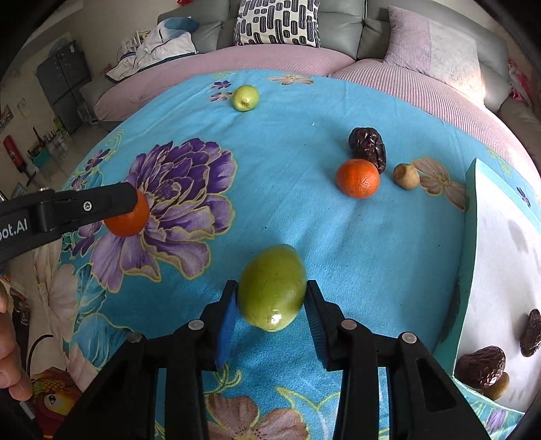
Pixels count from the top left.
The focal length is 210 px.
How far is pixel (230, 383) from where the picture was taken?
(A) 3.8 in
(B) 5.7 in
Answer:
A
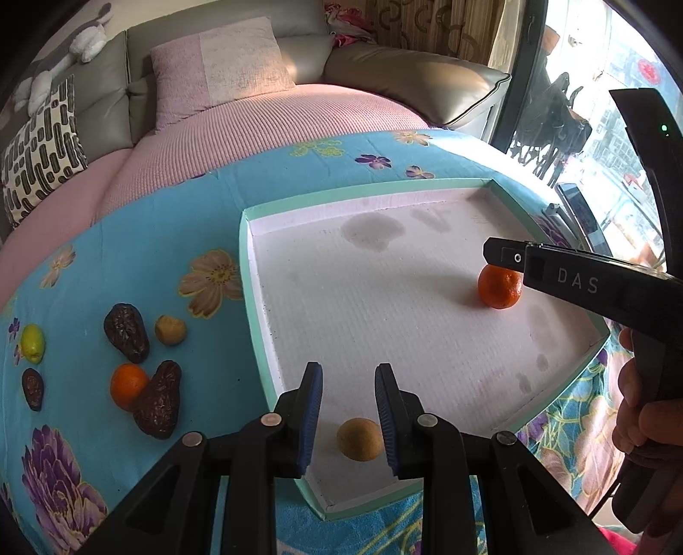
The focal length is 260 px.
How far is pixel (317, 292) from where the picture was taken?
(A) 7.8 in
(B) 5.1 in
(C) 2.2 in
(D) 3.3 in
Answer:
A
